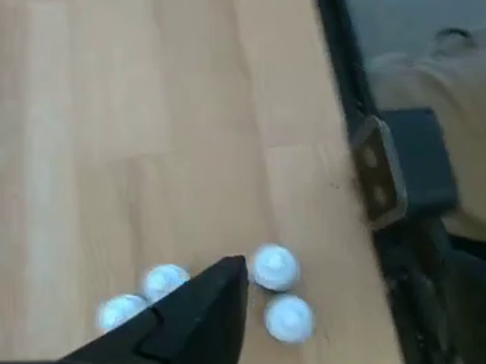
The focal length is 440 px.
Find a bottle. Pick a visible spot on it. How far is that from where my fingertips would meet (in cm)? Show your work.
Where the fingertips would meet: pixel (340, 264), depth ≈ 11.0 cm
Bottle: pixel (275, 262), depth ≈ 16.2 cm
Ahead = object depth - fingertip depth = 16.2 - 11.0 = 5.2 cm
Right of the fingertips ≈ -2.0 cm
Down from the fingertips ≈ 0.9 cm
Distance = √(ahead² + right² + down²) = √(5.2² + (-2.0)² + 0.9²) = 5.6 cm
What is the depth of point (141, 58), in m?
0.23
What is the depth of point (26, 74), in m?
0.22
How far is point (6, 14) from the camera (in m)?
0.23
